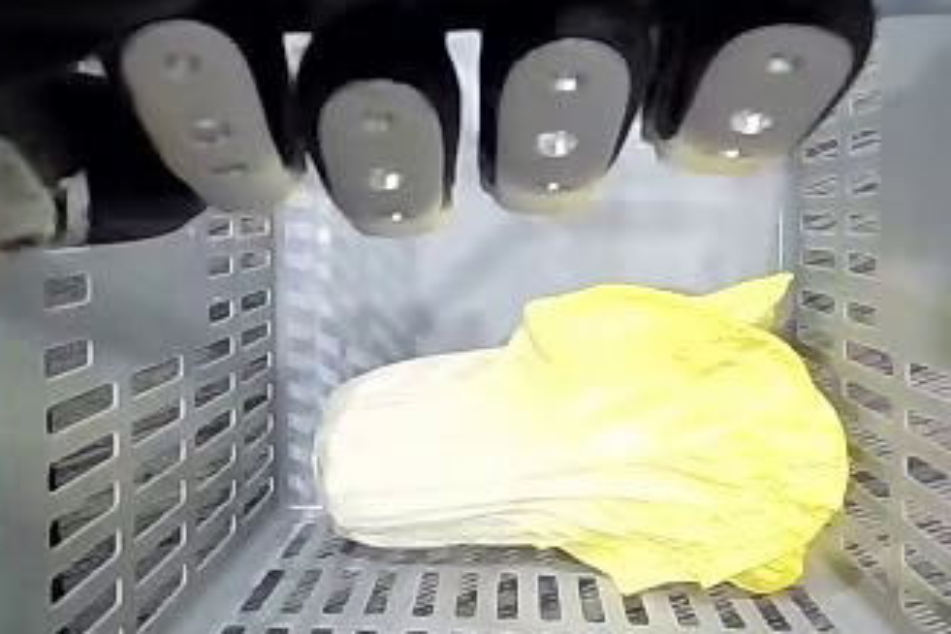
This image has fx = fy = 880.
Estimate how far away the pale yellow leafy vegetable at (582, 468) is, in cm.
31.8
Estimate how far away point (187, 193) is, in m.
0.11
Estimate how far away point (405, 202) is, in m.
0.10
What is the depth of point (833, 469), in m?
0.30
